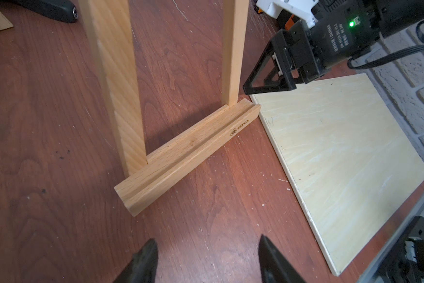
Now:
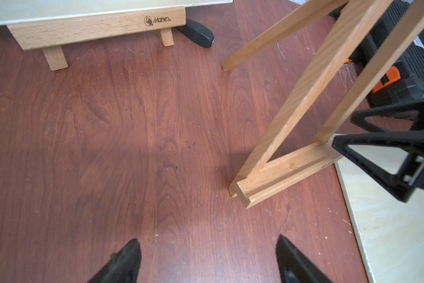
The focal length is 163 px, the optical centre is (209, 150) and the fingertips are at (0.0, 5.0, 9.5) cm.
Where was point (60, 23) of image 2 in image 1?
out of view
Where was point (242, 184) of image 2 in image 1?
[122, 186]
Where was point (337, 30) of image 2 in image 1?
out of view
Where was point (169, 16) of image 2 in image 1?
out of view
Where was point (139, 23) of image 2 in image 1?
out of view
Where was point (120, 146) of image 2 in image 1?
out of view
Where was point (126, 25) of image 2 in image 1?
out of view
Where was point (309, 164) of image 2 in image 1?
[214, 133]
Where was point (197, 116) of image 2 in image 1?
[69, 113]
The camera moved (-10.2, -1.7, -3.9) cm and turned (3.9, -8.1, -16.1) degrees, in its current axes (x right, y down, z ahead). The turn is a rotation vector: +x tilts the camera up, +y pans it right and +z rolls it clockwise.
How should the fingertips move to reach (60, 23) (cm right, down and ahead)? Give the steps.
In image 1: out of view, so can't triangulate
Estimated depth ~ 17.1 cm
Right of the camera ~ -15.6 cm
Down from the camera ~ -12.5 cm
Offset = (right, down, depth) - fingertips = (-15.6, -12.5, 17.1) - (0.0, 5.0, 9.5) = (-15.6, -17.5, 7.6) cm
Is that point where the fingertips would close? no
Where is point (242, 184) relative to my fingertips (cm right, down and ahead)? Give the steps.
In image 1: (122, 186)
Lens distortion: small
Corrected for the turn = (122, 186) rotated by (-3.9, 8.1, 16.1) degrees = (141, 174)
Shift in x = 141 - 242 = -101 px
Pixels from centre = 141 - 209 = -68 px
Depth = (focal length * move right - pixels from centre * move ahead) / shift = (163 * (-10.2) - (-68) * (-3.9)) / (-101) = (-1662.6 - 265.2) / (-101) = -1927.8 / (-101) = 19.1 cm
Right of the camera ~ 3.8 cm
Down from the camera ~ 3.7 cm
Offset = (right, down, depth) - fingertips = (3.8, 3.7, 19.1) - (0.0, 5.0, 9.5) = (3.8, -1.3, 9.6) cm
Is that point where the fingertips would close? no
